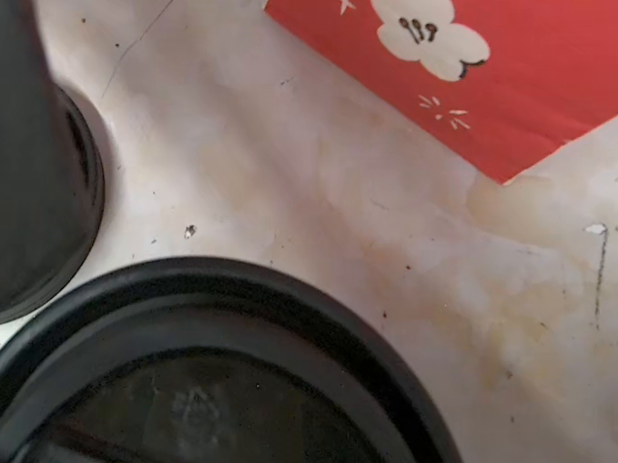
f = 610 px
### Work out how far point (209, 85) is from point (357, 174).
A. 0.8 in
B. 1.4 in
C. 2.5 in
C

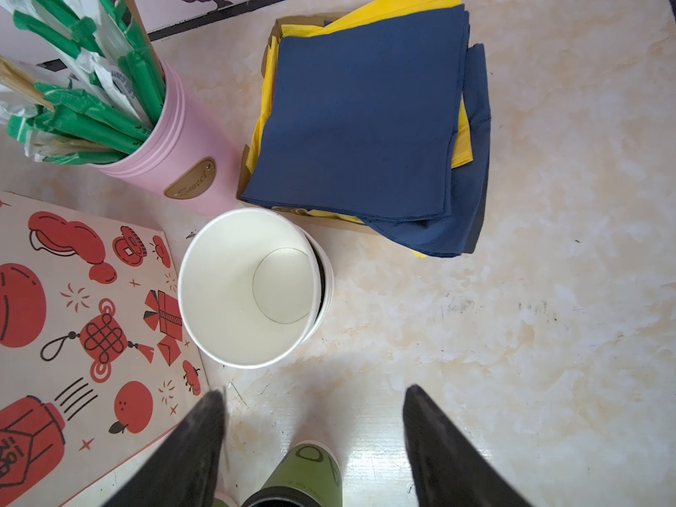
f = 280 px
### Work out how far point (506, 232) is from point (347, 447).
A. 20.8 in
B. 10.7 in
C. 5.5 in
B

